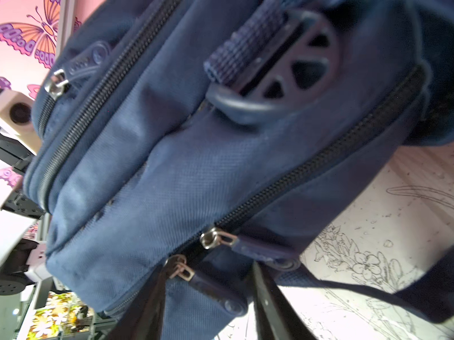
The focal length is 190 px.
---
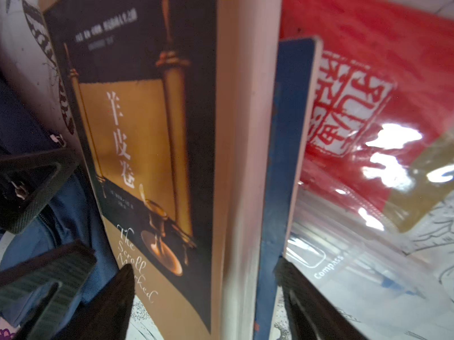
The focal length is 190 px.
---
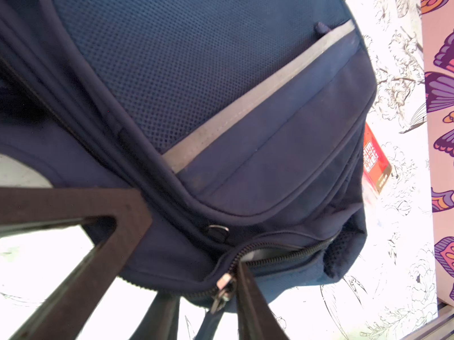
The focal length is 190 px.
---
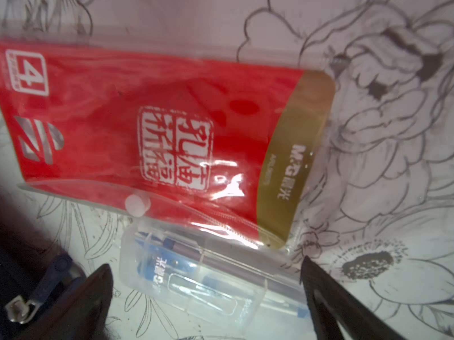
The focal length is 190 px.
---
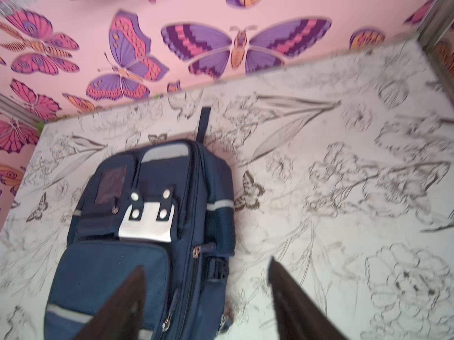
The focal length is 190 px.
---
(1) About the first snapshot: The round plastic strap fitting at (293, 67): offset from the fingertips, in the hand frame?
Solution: Right by 3.0 cm, up by 8.6 cm, forward by 0.9 cm.
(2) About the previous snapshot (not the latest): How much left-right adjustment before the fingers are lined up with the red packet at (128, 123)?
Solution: Left by 3.6 cm.
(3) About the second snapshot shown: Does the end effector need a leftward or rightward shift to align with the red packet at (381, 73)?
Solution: Right.
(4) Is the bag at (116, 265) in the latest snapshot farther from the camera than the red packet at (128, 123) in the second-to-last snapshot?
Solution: Yes.
